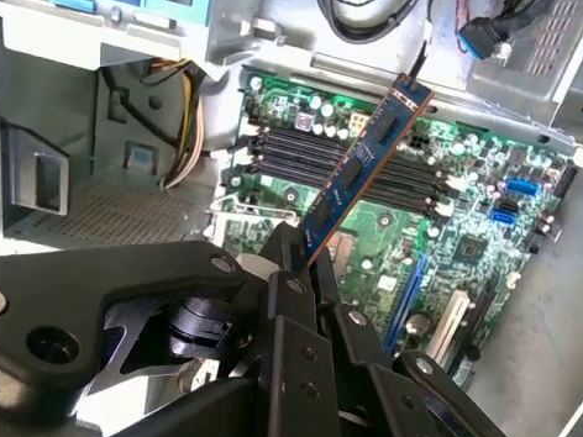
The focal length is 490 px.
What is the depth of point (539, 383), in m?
0.341
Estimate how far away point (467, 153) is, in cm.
34.9
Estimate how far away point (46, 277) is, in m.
0.080
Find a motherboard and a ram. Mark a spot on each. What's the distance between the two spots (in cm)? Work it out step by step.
Motherboard: pixel (451, 232), depth ≈ 37.7 cm
Ram: pixel (368, 162), depth ≈ 13.9 cm
Offset across the image ≈ 10.9 cm
Depth offset = 37.7 − 13.9 = 23.8 cm
Total distance = √(offset across the image² + depth offset²) = √(10.9² + 23.8²) = 26.2 cm
